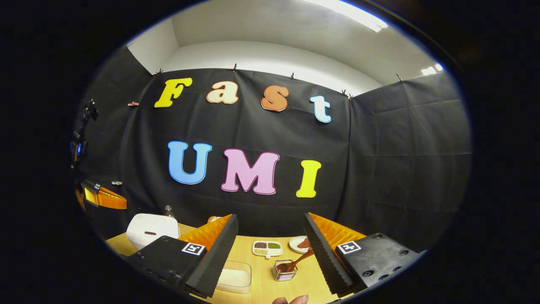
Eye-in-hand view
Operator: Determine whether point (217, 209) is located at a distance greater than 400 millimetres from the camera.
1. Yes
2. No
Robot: 1. Yes
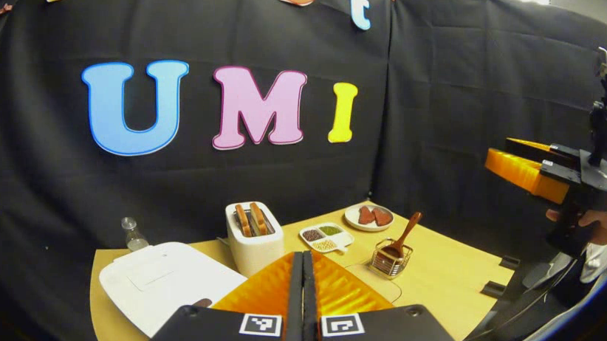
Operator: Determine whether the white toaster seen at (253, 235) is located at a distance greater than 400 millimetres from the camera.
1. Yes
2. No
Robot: 1. Yes
